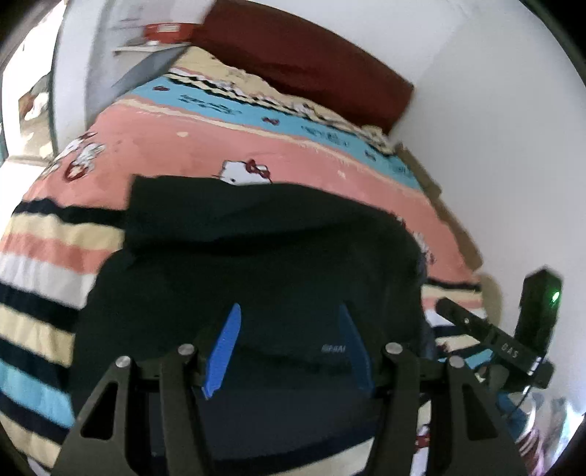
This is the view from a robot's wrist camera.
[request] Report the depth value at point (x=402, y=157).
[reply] 1.303 meters
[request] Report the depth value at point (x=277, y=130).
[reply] 0.787 meters
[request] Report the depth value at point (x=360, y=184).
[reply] 0.804 meters
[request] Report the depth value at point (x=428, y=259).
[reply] 0.713 meters
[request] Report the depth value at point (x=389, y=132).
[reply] 1.436 meters
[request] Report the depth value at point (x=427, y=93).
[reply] 1.103 meters
